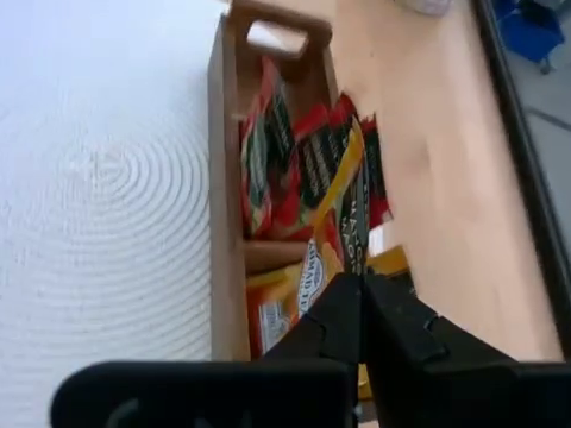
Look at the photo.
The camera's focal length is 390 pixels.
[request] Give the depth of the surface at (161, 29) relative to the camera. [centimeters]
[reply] About 29.1 cm.
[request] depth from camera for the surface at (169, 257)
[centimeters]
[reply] About 22.1 cm.
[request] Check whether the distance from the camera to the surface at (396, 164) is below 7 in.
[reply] No.
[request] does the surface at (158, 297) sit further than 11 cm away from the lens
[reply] Yes.
